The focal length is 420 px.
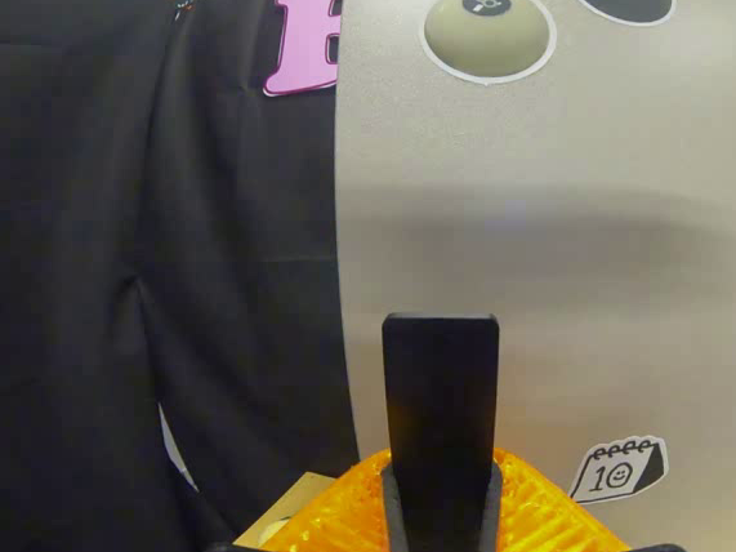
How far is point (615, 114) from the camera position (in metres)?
0.10

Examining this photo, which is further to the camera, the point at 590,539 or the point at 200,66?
the point at 200,66

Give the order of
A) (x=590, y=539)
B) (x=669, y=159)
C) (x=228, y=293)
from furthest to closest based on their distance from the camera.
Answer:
(x=228, y=293) > (x=669, y=159) > (x=590, y=539)

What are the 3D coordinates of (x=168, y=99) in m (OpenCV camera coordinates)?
(-0.456, -0.425, 0.745)

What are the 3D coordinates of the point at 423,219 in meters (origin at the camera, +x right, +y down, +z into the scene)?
(0.016, -0.019, 0.122)

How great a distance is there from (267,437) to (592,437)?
0.79 m

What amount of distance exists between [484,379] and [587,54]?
0.372ft

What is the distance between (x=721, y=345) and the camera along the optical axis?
0.10 meters

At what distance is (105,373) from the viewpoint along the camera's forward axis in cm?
77.0

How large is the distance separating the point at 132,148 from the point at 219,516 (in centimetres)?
96.8

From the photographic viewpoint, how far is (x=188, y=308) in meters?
0.74

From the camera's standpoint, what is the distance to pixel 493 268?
118mm

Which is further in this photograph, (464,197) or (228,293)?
(228,293)

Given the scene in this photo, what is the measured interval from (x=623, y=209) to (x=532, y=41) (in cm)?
6.6

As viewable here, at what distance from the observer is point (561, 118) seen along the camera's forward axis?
10.3cm

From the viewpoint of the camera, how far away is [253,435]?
782 millimetres

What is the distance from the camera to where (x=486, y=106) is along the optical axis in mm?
110

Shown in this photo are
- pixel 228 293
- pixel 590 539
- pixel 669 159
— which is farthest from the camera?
pixel 228 293

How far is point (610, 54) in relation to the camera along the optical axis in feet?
0.30

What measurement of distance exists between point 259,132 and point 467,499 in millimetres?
735

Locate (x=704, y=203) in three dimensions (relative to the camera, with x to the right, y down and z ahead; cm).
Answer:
(10.0, -2.6, 9.1)

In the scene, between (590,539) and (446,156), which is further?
(446,156)

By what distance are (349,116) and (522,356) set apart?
0.10 metres
